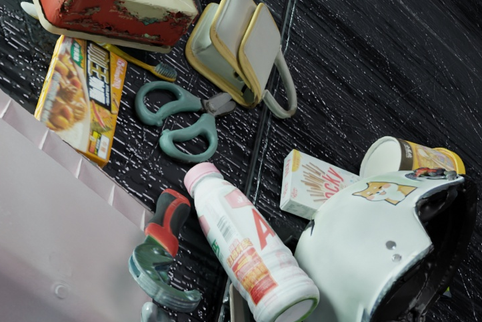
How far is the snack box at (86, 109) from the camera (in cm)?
62.8
